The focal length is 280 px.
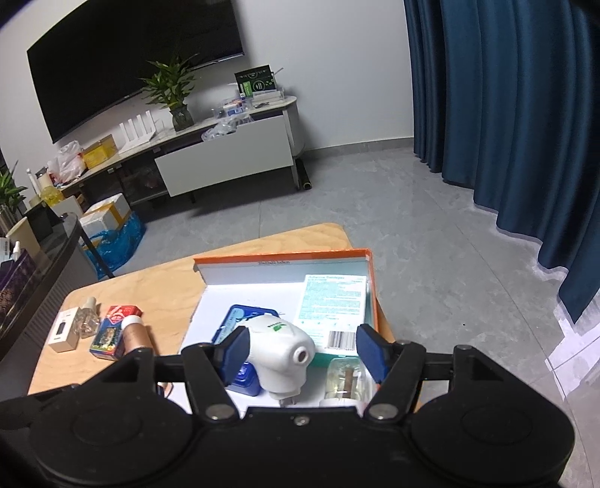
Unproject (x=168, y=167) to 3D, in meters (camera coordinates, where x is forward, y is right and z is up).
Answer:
(1.117, -0.612, 0.440)

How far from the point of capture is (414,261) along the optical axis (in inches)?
35.20

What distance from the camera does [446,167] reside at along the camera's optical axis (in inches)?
47.47

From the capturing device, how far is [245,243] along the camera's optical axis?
446 millimetres

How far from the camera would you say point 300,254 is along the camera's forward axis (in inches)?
12.92

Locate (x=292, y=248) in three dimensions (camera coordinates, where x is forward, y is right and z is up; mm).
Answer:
(420, -15, 24)

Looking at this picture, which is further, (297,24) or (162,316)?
(297,24)

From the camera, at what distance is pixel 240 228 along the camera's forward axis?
1.224 meters

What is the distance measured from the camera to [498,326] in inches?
25.15

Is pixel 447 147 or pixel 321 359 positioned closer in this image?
pixel 321 359

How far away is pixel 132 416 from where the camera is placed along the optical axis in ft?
0.157

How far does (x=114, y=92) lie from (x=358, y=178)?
4.984 feet

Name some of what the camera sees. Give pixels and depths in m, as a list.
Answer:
- white plug-in vaporizer [281,353]: 0.200 m

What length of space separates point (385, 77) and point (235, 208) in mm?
1147

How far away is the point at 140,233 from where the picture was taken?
4.397 feet

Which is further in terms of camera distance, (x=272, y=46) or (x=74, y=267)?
(x=272, y=46)

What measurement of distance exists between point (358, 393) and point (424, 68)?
5.013 feet

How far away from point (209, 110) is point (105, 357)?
150.7cm
